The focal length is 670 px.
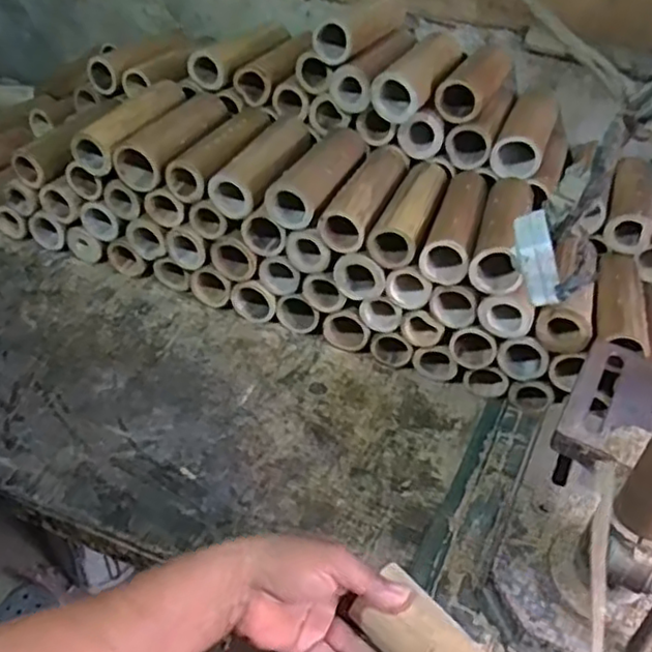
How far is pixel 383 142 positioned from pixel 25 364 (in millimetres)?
499

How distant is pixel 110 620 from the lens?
0.40m

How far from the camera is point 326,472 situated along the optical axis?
26.44 inches

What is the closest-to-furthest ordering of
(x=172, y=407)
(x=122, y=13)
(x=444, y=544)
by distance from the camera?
(x=444, y=544) → (x=172, y=407) → (x=122, y=13)

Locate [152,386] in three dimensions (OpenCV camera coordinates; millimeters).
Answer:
(-192, 67, 739)

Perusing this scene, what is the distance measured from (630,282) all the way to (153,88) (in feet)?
2.08

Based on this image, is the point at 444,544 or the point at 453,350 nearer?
the point at 444,544

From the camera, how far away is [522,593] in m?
0.54

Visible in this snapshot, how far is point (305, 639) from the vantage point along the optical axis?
1.558ft

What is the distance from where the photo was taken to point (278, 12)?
972 millimetres

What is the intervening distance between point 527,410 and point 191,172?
0.47m

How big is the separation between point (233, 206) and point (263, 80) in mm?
193

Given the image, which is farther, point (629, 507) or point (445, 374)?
point (445, 374)

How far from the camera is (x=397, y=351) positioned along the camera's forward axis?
31.32 inches

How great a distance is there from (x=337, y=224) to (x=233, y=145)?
184 millimetres

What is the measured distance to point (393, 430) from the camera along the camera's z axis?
725 mm

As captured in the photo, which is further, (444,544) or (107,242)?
(107,242)

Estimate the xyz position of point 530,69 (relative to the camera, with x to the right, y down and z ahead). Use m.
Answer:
(0.276, -0.346, 0.905)

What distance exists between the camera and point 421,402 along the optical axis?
2.504 feet

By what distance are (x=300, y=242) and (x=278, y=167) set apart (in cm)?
9.4

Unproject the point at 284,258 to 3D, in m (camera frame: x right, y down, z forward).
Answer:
(-0.048, -0.078, 0.773)

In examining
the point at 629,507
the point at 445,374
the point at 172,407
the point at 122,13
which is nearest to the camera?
the point at 629,507

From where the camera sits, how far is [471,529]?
62.3 centimetres
